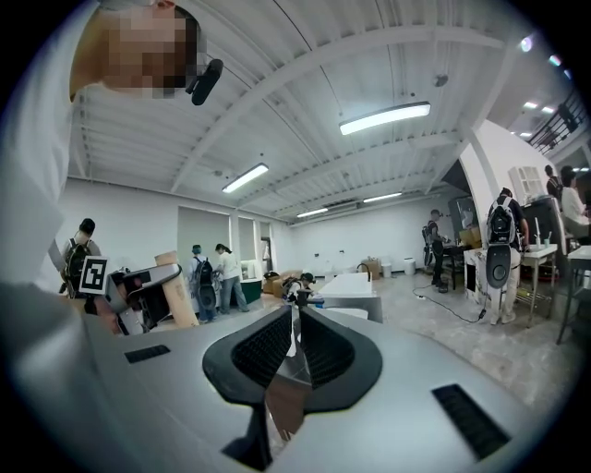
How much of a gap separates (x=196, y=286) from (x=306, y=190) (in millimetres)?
3610

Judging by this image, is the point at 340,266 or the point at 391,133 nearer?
the point at 391,133

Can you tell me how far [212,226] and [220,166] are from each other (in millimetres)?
1888

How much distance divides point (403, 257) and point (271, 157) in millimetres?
5020

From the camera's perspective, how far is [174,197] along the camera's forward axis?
2665 mm

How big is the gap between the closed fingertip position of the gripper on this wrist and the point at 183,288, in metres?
0.231

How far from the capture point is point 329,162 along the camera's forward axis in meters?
2.613

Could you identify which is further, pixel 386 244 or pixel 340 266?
pixel 340 266

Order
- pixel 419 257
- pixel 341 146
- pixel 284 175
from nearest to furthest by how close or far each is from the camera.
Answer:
pixel 341 146, pixel 284 175, pixel 419 257

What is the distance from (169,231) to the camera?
252.8cm

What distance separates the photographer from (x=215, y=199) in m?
3.391

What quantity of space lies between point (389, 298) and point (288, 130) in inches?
143.02

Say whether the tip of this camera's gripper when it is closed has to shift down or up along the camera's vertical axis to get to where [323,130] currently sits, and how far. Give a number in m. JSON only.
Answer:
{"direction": "up", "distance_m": 1.696}

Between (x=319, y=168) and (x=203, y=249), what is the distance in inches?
136.85

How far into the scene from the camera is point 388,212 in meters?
4.379

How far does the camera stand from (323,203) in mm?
4530

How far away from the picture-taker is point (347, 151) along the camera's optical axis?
2.280m

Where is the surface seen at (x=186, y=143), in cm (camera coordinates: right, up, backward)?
(-166.5, 145.5, -155.6)

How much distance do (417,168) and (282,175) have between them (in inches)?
138.63

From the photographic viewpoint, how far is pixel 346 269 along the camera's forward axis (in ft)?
16.219

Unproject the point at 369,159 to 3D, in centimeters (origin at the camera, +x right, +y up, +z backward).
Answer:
(139.5, 151.2, -226.2)

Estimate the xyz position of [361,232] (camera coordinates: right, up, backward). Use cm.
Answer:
(239.1, 24.4, -484.1)

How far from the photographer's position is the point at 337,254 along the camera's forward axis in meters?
5.280

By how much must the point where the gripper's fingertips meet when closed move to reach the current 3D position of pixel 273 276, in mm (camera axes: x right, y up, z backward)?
(-695, -1127, -4145)

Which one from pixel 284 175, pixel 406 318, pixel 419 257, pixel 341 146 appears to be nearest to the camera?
pixel 406 318

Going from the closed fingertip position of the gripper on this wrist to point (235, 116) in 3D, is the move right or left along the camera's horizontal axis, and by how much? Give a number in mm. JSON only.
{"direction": "left", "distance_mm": 684}

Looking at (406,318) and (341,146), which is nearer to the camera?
(406,318)
